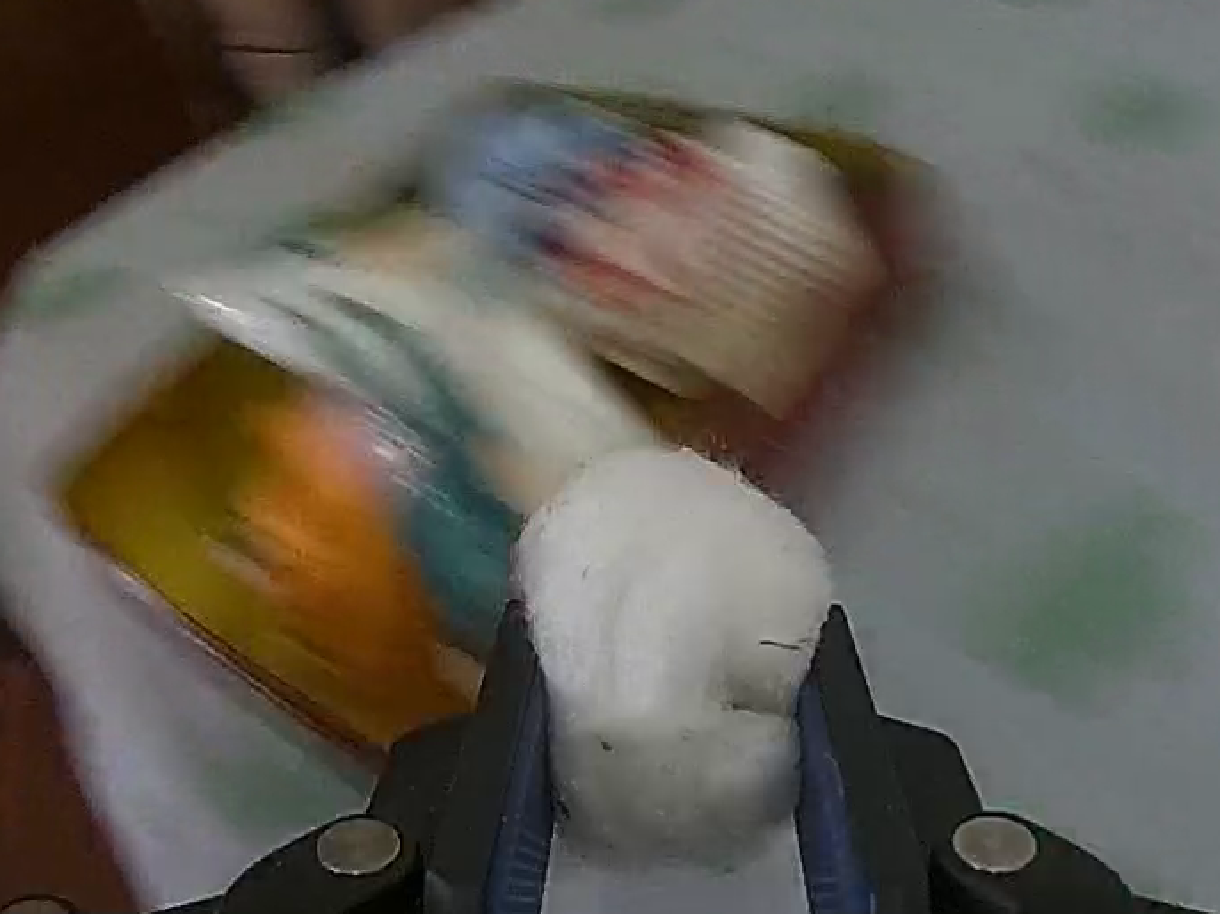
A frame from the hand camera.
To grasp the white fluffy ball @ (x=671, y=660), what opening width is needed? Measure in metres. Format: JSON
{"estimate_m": 0.028}
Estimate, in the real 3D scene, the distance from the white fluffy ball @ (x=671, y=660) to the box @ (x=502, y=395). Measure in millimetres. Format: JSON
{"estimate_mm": 167}
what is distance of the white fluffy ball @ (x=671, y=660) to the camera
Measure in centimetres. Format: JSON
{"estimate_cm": 10.1}
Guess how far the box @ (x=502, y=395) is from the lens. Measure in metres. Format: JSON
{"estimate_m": 0.262}
